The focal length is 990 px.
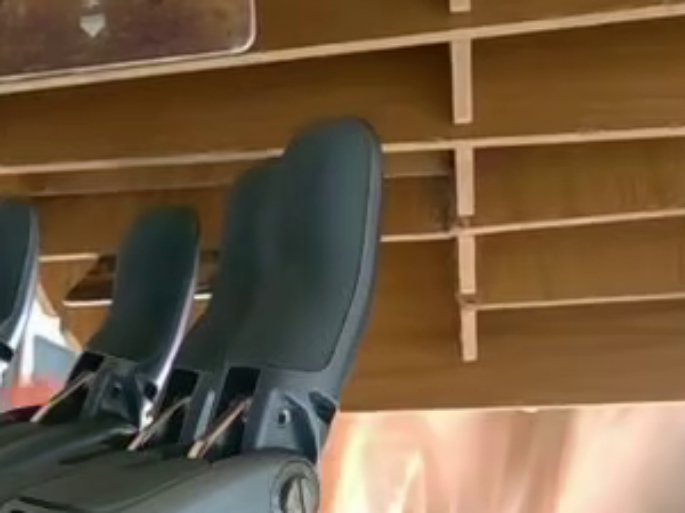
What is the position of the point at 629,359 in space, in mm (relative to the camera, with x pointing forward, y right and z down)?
(249, 68, 25)

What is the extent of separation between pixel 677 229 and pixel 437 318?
60mm

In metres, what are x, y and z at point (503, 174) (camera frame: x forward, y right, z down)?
(0.212, 0.033, -0.017)

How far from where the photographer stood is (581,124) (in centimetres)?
19.2

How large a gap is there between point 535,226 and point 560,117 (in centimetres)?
2.8

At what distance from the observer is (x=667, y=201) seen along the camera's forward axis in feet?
0.68

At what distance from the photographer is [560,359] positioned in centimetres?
25.1

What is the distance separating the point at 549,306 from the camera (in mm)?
254

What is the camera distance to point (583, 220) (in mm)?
209

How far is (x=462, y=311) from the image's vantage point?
0.23m

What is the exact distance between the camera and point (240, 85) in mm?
197

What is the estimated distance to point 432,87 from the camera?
195 millimetres

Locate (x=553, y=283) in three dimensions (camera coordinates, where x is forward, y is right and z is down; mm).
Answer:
(231, 47, 6)

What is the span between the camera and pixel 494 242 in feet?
0.77
